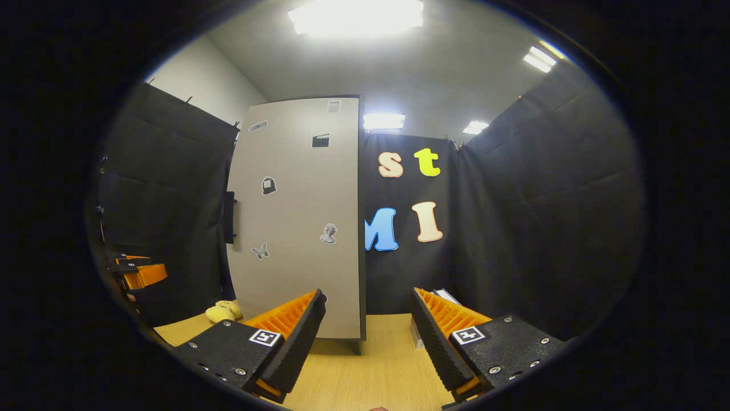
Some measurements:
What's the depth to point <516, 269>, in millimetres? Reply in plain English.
The depth is 562 mm.

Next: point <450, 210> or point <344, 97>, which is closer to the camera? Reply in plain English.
That's point <344, 97>.

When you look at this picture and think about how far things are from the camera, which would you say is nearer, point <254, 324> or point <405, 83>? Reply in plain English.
The closer one is point <254, 324>.

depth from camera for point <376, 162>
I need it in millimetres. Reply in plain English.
I'd estimate 1220 mm.

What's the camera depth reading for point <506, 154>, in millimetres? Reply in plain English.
It's roughly 688 mm from the lens.

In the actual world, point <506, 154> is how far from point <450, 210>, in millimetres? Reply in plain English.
About 523 mm.

